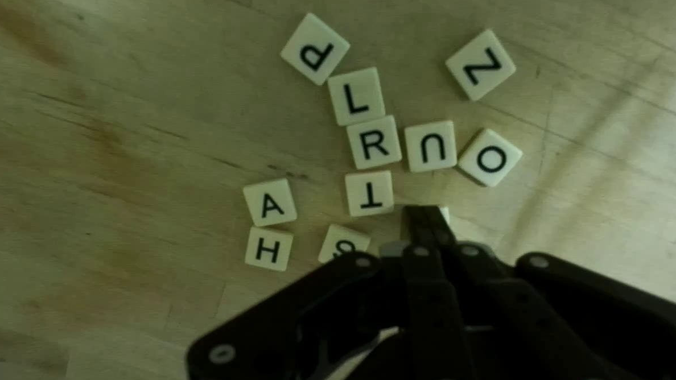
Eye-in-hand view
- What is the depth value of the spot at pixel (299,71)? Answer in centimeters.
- approximately 15.8 cm
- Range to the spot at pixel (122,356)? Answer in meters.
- approximately 0.217 m
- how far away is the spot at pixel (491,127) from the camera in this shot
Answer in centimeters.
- approximately 16.4 cm
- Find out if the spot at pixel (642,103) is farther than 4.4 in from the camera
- yes
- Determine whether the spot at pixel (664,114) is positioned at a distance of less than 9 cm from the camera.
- no
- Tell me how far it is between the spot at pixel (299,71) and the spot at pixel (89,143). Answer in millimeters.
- approximately 92 mm
